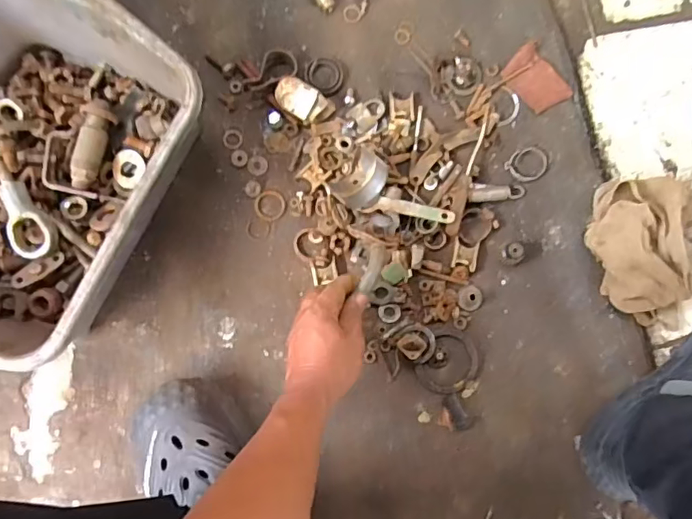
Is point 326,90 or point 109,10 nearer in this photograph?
point 109,10

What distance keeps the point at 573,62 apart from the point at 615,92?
0.216 feet

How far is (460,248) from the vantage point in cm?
60.4

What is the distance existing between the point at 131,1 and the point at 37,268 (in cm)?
31.2

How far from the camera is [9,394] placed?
59.0 cm

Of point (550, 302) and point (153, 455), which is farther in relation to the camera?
point (550, 302)

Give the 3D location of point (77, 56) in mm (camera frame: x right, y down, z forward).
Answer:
(-286, -218, 610)

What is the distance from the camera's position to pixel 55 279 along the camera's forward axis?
58.5 centimetres

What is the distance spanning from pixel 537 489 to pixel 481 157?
15.39 inches

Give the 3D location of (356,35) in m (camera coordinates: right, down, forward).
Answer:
(0.014, -0.260, 0.633)

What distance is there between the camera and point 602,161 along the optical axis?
2.106 feet

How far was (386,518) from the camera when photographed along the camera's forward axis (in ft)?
1.899

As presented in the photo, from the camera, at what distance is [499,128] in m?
0.625

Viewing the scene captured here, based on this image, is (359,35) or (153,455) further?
(359,35)

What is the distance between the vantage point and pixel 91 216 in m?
0.585

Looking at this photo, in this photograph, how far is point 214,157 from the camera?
0.618m

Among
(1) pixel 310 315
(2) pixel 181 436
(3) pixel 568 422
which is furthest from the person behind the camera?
(3) pixel 568 422

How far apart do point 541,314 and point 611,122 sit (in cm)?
26.1

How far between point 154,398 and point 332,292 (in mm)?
212

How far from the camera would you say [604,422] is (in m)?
0.546

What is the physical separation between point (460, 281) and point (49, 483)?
0.493 meters

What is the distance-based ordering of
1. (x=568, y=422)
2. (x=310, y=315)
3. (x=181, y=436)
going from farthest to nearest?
(x=568, y=422), (x=181, y=436), (x=310, y=315)

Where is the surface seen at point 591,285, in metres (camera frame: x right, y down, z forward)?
(0.288, 0.031, 0.598)
